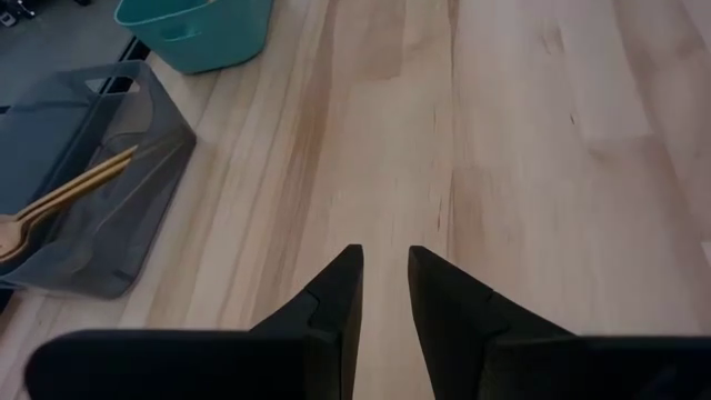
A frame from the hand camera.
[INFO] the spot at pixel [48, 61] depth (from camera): 243 centimeters
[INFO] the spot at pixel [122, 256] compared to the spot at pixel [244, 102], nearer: the spot at pixel [122, 256]
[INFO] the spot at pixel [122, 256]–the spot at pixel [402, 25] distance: 34 centimeters
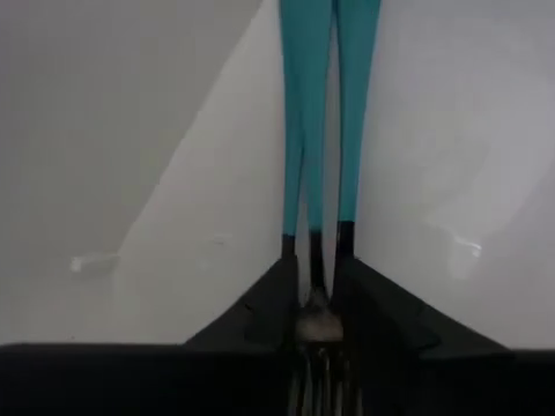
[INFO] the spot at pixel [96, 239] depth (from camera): 14 centimeters
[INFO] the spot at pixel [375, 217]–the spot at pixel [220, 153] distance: 6 centimeters
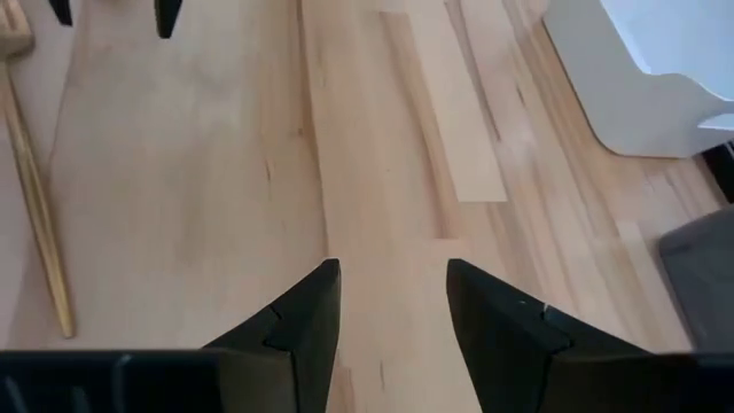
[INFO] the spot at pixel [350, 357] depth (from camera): 19 centimeters
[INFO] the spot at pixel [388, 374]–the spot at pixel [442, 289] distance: 6 centimeters
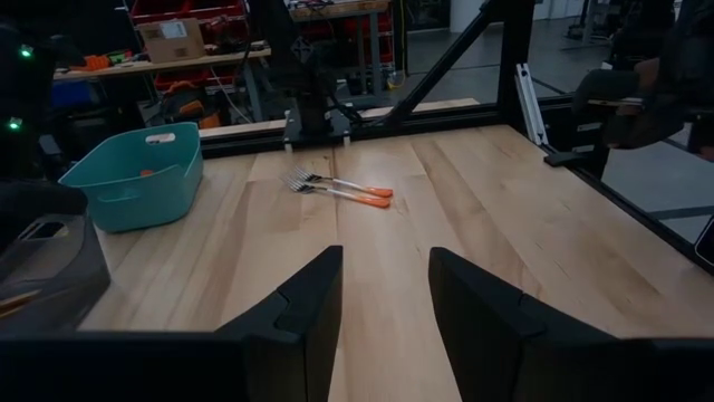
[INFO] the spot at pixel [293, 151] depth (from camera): 66 centimeters
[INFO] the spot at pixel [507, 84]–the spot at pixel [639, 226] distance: 35 centimeters
